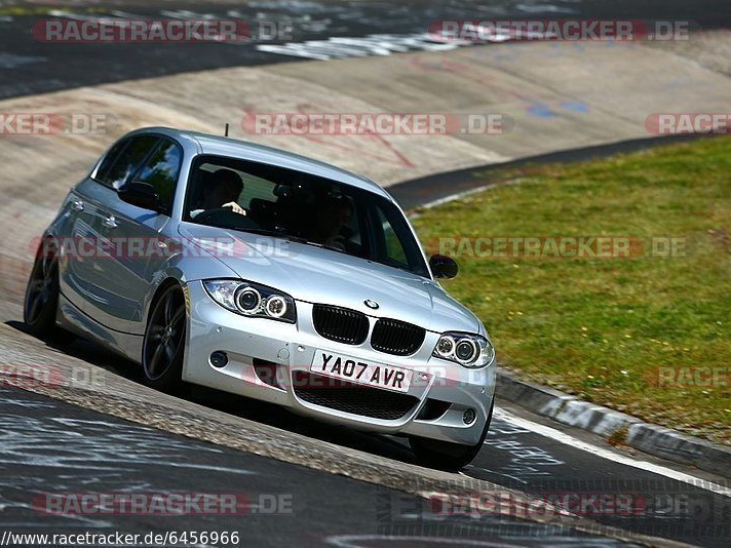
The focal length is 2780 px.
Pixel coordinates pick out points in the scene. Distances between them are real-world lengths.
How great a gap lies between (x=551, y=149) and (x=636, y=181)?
300 inches

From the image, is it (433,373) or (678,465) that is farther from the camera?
(678,465)

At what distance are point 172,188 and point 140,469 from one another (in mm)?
5521

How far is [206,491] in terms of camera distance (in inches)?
464

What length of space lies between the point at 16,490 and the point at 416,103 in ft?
130

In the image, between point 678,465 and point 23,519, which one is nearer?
point 23,519

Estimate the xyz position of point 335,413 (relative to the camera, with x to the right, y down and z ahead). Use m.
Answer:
(-0.16, 0.75, 14.94)

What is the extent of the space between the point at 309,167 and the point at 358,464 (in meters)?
4.88

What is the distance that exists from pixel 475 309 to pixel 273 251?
35.0 ft

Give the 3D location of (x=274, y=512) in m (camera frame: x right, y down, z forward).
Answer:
(-0.38, 0.99, 11.50)

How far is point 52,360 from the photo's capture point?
16.9 meters

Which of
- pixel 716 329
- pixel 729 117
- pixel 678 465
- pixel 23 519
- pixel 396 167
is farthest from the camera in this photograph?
pixel 729 117

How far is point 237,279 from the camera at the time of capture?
49.4 ft

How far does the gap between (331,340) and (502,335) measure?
32.9ft

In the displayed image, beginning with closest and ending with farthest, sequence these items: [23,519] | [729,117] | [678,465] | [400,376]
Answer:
[23,519], [400,376], [678,465], [729,117]

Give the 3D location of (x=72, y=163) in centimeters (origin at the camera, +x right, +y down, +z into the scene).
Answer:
(-383, -144, 3632)

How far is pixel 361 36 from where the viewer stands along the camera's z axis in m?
61.2

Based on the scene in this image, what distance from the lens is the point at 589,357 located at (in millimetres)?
23276

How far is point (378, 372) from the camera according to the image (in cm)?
1497

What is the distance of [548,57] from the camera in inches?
2378

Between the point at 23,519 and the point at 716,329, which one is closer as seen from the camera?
the point at 23,519

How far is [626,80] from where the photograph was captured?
58.7 metres

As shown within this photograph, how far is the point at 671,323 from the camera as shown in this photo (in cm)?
2560
